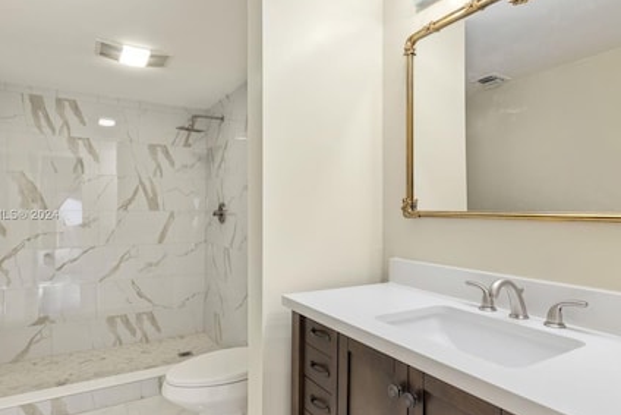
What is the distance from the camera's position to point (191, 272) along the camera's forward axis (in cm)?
405

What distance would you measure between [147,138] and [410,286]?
307 centimetres

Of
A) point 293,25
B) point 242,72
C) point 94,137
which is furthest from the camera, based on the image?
point 94,137

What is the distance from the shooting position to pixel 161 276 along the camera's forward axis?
395cm

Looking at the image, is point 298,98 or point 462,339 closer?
point 462,339

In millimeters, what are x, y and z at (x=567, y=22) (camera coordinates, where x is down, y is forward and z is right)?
(-583, 1230, 816)

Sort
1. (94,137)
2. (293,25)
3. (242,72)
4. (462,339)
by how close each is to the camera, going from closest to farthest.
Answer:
(462,339) → (293,25) → (242,72) → (94,137)

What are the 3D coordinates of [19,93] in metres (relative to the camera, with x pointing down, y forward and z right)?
(-0.92, 3.48, -2.34)

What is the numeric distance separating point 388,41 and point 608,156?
44.5 inches

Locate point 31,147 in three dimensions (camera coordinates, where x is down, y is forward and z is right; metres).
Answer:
(-0.49, 3.52, -2.28)

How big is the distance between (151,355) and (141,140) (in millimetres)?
1920

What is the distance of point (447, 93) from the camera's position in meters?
1.65

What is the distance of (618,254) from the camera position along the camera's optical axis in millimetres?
1062

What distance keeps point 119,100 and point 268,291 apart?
297 centimetres

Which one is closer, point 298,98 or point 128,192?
point 298,98

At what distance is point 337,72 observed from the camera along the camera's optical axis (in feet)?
5.88

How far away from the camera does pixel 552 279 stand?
3.98 feet

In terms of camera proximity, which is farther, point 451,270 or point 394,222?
point 394,222

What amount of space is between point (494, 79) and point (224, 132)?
8.73 ft

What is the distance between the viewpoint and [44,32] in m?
2.45

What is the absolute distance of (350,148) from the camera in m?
1.83

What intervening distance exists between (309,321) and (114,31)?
202cm

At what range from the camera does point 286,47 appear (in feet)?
5.47
